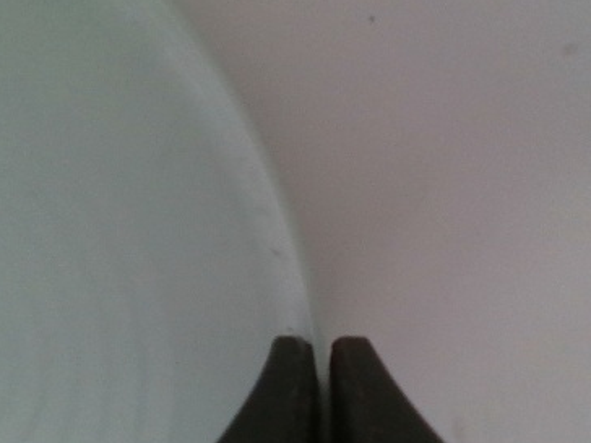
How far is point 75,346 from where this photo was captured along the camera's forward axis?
0.152 m

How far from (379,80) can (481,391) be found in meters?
0.065

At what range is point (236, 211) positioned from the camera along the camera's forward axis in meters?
0.141

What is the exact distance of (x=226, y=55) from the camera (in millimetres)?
139

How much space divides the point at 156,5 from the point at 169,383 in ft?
0.247

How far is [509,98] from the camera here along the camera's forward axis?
0.447 ft

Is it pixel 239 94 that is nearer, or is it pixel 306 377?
pixel 306 377

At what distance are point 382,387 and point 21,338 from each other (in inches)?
3.48

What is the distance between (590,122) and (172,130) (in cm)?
7.7

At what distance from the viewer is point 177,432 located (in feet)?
0.500

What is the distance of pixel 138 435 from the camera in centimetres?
15.4

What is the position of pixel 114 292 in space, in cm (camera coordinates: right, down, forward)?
(-3.7, 1.4, 14.8)

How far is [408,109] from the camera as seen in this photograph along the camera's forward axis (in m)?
0.139

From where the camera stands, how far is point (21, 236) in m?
0.149

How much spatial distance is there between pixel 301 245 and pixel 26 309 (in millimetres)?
59

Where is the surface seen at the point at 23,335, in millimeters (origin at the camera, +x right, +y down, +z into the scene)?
(-57, 24, 154)

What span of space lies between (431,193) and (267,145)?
3.3 centimetres

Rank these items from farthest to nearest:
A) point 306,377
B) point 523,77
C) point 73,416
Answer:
point 73,416 → point 523,77 → point 306,377

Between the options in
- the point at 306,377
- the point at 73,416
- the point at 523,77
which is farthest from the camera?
the point at 73,416

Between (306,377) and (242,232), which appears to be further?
(242,232)

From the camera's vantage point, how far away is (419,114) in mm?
139

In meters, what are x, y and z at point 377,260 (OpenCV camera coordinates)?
(0.016, 0.008, 0.147)
